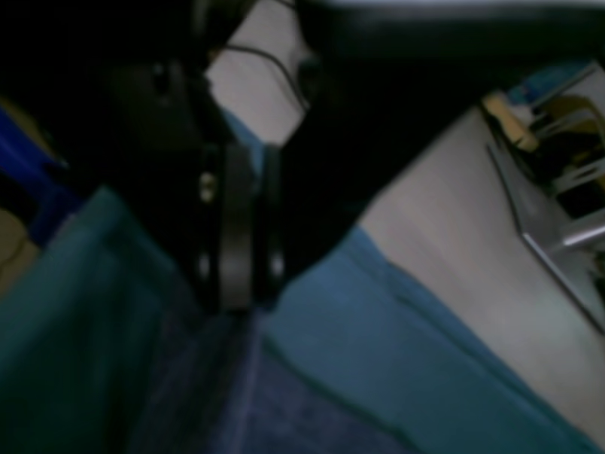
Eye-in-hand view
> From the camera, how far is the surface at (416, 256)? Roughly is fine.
36 cm.
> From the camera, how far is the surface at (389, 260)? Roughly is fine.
32 cm.
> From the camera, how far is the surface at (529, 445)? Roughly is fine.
31 cm.
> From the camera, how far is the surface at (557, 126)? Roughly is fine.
114 cm.
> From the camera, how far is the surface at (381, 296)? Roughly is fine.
27 cm.
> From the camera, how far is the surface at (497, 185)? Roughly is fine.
72 cm.
